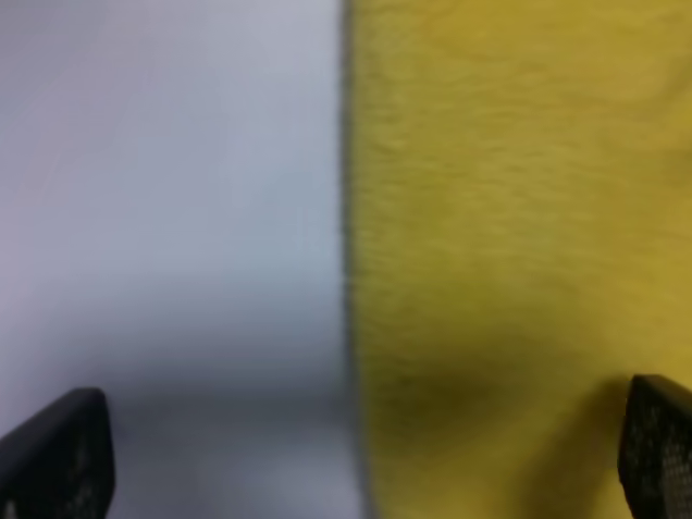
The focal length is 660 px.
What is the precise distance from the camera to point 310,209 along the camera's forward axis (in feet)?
0.386

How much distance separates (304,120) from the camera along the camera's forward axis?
0.370ft

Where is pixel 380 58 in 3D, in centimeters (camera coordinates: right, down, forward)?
(0.6, -3.3, 11.0)

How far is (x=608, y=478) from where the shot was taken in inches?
5.44

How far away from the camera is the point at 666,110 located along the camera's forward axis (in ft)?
0.385

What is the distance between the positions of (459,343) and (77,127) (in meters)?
0.078

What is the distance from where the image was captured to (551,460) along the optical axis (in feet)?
0.444

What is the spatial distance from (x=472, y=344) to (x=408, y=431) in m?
0.022

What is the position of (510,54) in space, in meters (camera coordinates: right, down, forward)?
(0.028, -0.034, 0.112)

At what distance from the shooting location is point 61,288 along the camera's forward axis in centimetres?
11.7

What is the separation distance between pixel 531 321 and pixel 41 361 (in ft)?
0.298

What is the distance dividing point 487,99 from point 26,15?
7.5 centimetres

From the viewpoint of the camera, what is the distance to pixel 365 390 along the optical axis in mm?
130

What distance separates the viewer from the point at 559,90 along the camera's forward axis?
115 mm

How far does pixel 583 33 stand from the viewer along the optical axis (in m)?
0.112

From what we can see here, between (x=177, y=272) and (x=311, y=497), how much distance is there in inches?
2.18

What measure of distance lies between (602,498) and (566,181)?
68 mm

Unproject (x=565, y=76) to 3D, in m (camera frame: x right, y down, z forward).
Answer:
(0.037, -0.031, 0.114)
